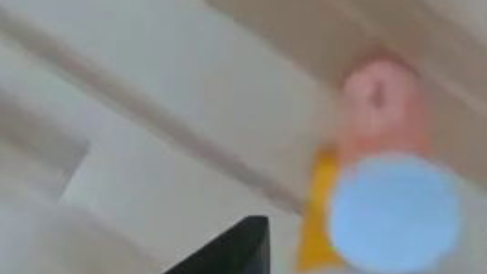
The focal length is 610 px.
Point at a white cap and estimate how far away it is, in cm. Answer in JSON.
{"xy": [392, 201], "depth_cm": 13.6}
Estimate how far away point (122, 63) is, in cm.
18.8
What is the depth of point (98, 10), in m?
0.179
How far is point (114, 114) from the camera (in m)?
0.197
